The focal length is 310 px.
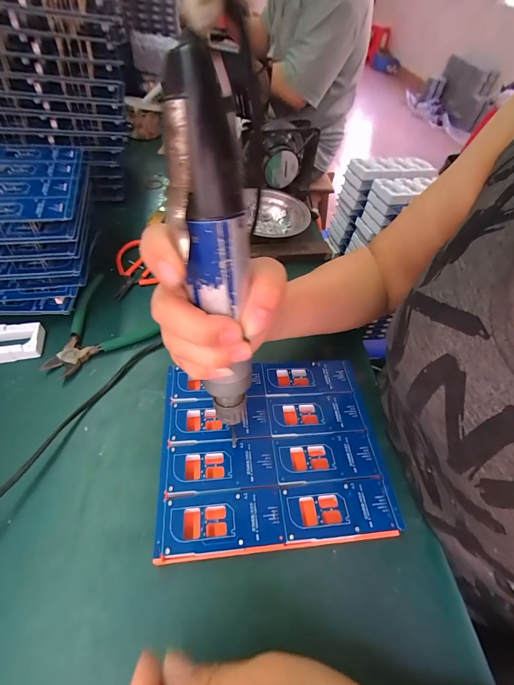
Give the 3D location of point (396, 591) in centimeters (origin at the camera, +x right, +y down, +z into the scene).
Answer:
(10.4, 18.7, 23.6)

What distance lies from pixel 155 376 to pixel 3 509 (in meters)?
0.155

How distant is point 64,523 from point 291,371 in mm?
230

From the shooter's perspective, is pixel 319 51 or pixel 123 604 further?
pixel 319 51

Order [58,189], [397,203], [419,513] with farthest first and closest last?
[397,203] → [58,189] → [419,513]

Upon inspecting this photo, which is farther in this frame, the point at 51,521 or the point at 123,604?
the point at 51,521

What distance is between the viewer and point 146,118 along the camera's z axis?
2.283 ft

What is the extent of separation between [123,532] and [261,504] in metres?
0.109

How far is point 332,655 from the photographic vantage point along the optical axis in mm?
205

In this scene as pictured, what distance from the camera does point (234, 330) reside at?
0.180 metres

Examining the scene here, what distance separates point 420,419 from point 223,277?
0.154 metres

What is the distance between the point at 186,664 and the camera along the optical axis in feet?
0.529

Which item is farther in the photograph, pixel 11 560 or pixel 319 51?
pixel 319 51

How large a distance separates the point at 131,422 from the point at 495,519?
276mm

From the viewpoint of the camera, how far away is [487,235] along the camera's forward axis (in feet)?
0.623

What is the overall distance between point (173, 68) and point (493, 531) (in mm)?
270

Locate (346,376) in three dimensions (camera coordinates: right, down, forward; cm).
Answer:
(9.4, 3.6, 33.0)

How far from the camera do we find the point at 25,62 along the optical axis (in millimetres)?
369

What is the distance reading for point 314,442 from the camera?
28.2 cm

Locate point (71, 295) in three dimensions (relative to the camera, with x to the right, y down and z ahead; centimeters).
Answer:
(-20.1, -5.1, 34.1)

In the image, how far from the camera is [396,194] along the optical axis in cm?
52.3

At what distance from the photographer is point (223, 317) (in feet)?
0.582

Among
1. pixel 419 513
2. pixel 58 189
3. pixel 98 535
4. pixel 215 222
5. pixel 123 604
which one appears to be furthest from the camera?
pixel 58 189
